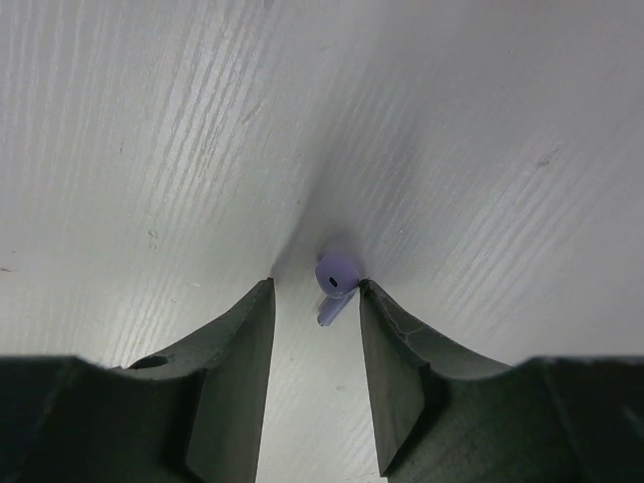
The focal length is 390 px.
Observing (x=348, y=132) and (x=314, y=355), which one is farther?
(x=314, y=355)

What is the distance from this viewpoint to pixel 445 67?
0.382 feet

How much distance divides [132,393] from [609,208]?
0.503 ft

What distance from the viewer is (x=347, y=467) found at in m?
0.204

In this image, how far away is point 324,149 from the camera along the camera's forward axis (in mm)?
129

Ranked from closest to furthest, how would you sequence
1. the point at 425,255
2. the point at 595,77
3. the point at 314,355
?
1. the point at 595,77
2. the point at 425,255
3. the point at 314,355

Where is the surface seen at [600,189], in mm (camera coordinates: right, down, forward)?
(94, -18, 131)

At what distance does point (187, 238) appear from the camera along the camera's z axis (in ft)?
0.481

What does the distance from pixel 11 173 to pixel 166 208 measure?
0.056m

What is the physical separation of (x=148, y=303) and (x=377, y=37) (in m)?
0.131

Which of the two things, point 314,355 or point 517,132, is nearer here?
point 517,132

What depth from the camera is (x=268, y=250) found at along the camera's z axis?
0.483 ft

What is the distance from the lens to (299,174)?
0.133m

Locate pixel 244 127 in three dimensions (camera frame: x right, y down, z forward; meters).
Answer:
(-0.025, -0.037, 0.127)

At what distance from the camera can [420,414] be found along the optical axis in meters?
0.061

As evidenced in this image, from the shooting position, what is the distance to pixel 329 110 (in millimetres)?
123

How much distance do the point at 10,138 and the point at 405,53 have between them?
5.25 inches
